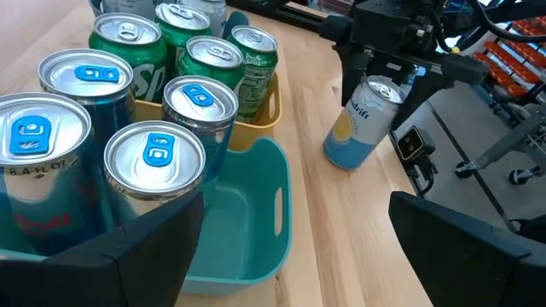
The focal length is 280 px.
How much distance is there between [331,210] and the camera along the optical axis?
1.152 ft

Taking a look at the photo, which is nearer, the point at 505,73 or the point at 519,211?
the point at 519,211

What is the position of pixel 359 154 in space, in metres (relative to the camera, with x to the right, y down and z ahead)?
(0.115, -0.002, 0.379)

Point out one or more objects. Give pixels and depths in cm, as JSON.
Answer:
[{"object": "yellow tray", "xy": [266, 101], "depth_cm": 38.2}]

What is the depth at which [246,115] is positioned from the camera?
36.4 cm

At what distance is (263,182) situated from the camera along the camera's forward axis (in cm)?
29.5

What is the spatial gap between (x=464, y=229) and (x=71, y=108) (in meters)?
0.20

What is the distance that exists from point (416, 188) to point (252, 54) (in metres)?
0.33

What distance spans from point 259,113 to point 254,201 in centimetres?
13.5

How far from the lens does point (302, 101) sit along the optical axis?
49.8cm

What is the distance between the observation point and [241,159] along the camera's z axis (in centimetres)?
30.2

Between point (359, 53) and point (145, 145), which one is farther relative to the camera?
point (359, 53)

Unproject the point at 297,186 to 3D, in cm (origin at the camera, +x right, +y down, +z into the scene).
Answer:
(2.8, 3.9, 36.0)

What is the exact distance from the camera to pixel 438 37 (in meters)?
0.29

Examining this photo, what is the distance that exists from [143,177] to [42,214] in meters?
0.07

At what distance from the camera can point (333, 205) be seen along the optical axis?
14.03 inches

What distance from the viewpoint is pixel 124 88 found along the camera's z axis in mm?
186

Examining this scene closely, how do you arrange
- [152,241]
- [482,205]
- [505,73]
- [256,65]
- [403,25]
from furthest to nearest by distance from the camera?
[505,73] → [482,205] → [256,65] → [403,25] → [152,241]
